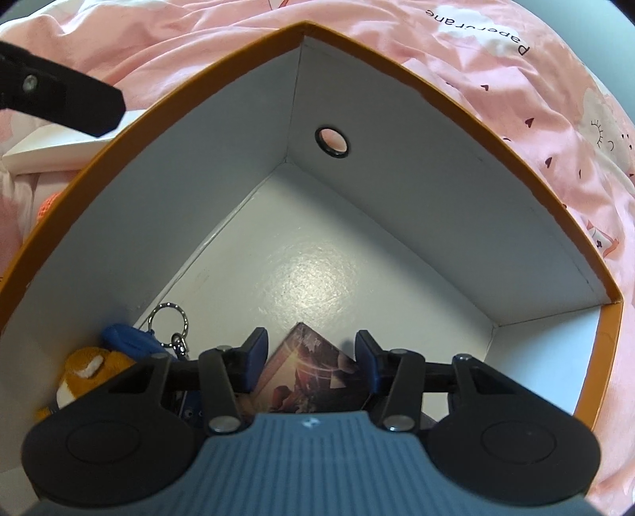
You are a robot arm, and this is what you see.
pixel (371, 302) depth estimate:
7.4 inches.
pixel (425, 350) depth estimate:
7.2 inches.
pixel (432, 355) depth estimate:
7.2 inches.
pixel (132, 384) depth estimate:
2.6 inches.
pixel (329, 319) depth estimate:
7.2 inches.
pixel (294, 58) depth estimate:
4.6 inches.
